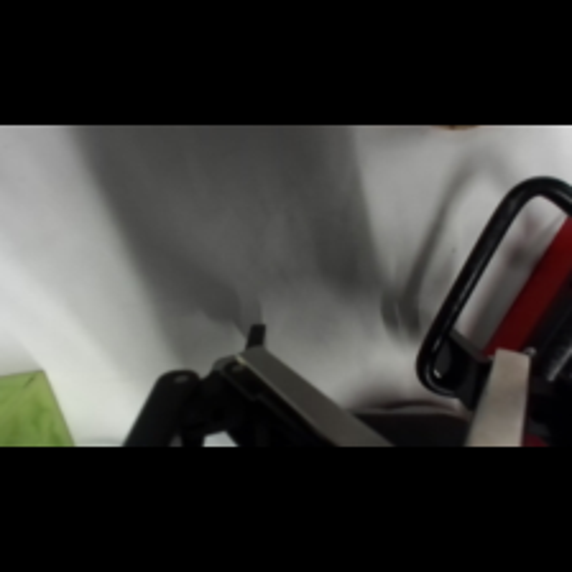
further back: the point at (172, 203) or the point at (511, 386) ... point at (172, 203)
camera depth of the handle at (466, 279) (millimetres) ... 134
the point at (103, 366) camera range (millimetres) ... 149
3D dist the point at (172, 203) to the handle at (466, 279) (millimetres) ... 131
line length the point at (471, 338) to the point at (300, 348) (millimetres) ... 103
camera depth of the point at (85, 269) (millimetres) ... 134
